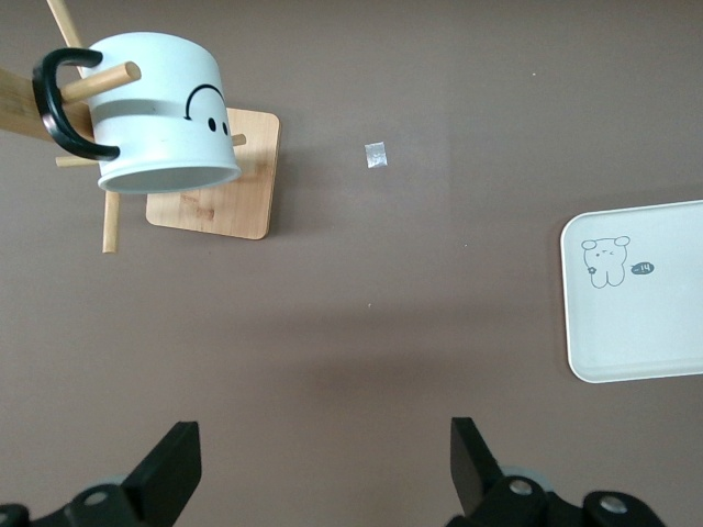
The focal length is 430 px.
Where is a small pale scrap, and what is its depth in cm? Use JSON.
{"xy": [375, 150], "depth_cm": 53.9}
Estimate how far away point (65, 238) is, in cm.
57.2
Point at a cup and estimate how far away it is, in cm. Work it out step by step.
Location: (159, 125)
Opposite edges: (51, 134), (223, 98)
Span in pixels = sqrt((223 - 51)^2 + (134 - 98)^2) = 176 px
Real span: about 10.8 cm
Depth = focal length * real span / span in pixels = 430 * 10.8 / 176 = 26.4 cm
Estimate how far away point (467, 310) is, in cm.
55.2
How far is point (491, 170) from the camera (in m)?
0.533
